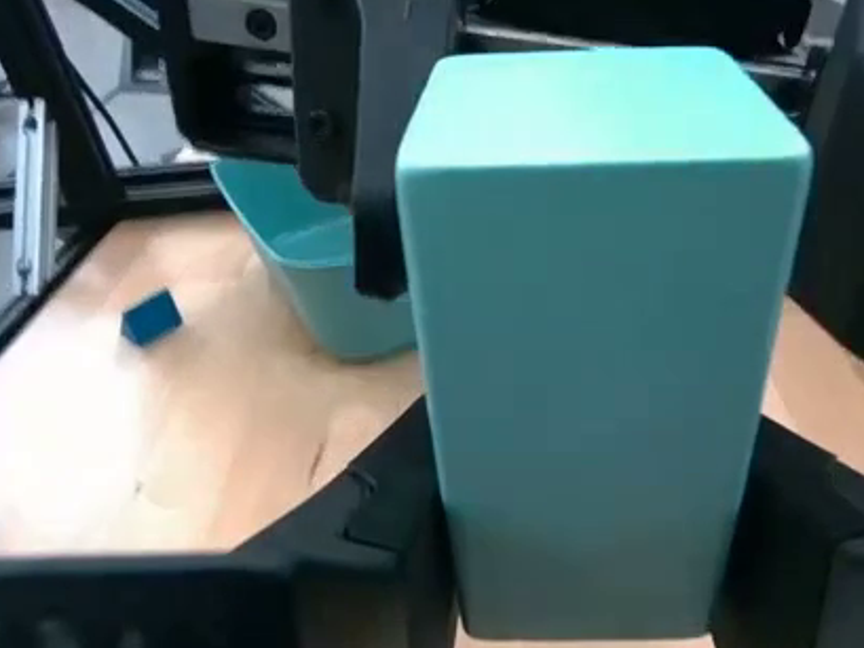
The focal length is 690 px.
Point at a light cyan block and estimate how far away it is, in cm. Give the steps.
Location: (600, 313)
Opposite edges: (419, 344), (772, 344)
Apparent span = 772 − 419 = 353 px
Physical span ≈ 3.1 cm
Distance = focal length × physical span ÷ apparent span = 690 × 3.1 ÷ 353 = 6.1 cm
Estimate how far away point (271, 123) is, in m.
0.147
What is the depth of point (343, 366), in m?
0.400
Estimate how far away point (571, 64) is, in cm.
7.3
